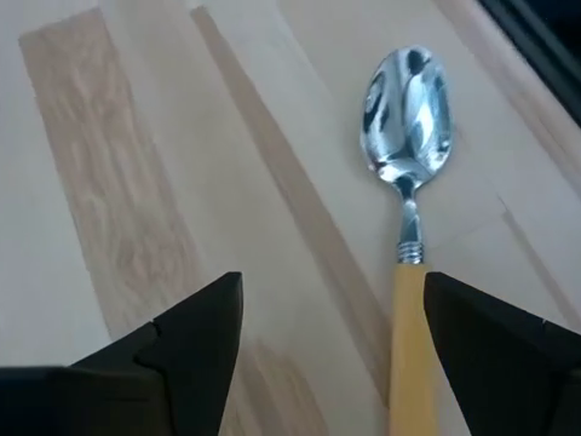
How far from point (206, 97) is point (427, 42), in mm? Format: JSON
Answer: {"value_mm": 113}
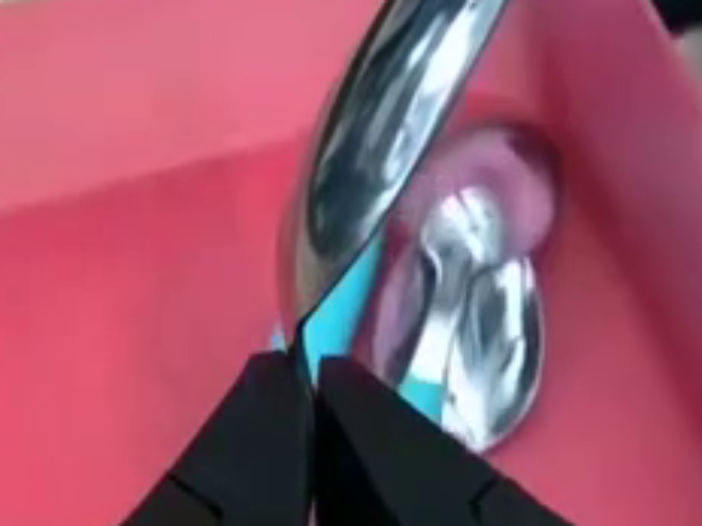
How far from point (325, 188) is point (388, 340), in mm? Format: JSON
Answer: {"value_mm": 137}
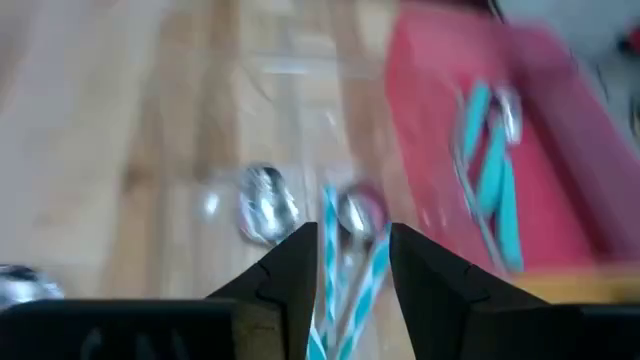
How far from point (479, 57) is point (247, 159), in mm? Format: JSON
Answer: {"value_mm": 298}
